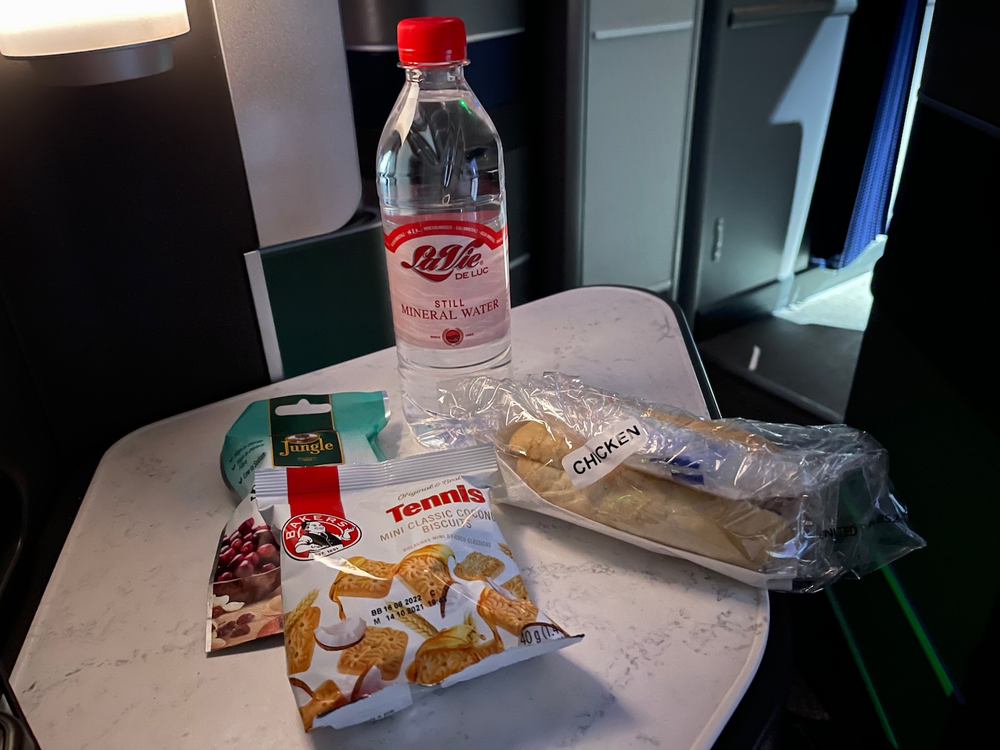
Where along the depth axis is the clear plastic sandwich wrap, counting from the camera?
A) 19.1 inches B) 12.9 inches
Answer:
A) 19.1 inches
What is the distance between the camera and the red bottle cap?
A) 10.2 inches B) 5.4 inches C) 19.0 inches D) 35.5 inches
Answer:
C) 19.0 inches
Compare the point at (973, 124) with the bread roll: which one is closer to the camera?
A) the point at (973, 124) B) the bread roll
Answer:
B) the bread roll
